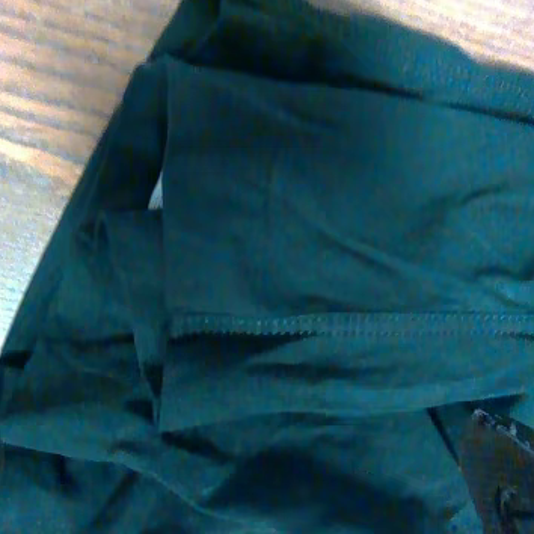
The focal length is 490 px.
The fabric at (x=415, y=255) sits 17.2 centimeters from the gripper's fingertips.
